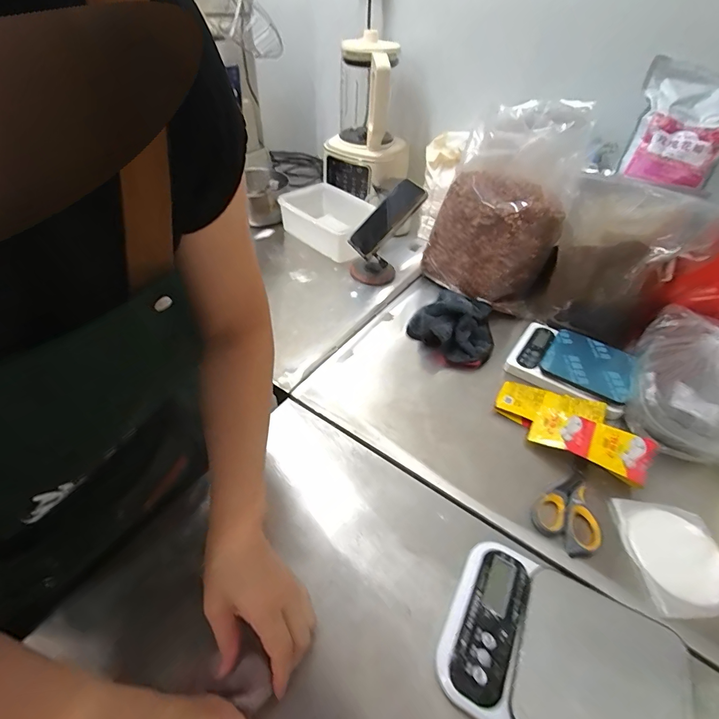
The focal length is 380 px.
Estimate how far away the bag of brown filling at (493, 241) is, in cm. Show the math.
Edge pixels: (520, 178), (468, 297)
Actual span: about 24.0 cm
Span in pixels = sqrt((520 - 468)^2 + (297 - 178)^2) = 130 px
Depth = focal length * actual span / span in pixels = 380 * 24.0 / 130 = 70.2 cm
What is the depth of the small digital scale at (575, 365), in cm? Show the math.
Edge pixels: (516, 343), (628, 393)
Actual span: about 19.6 cm
Span in pixels = sqrt((628 - 516)^2 + (393 - 343)^2) = 123 px
Depth = focal length * actual span / span in pixels = 380 * 19.6 / 123 = 60.6 cm
